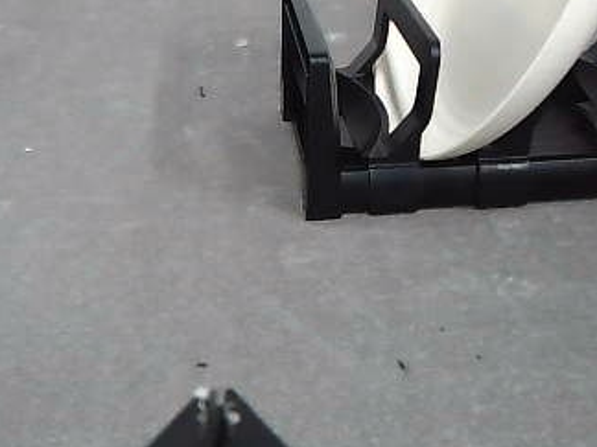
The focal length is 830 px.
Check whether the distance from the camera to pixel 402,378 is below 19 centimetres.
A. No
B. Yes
A
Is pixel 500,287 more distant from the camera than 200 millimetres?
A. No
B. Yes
B
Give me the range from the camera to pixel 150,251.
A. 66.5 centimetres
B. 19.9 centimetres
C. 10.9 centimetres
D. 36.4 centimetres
D
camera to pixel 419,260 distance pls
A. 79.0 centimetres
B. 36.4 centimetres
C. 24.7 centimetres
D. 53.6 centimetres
B
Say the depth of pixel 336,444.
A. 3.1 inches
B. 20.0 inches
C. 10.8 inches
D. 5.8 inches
C
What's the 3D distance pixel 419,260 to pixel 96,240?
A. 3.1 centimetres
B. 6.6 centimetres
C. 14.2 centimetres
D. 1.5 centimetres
C
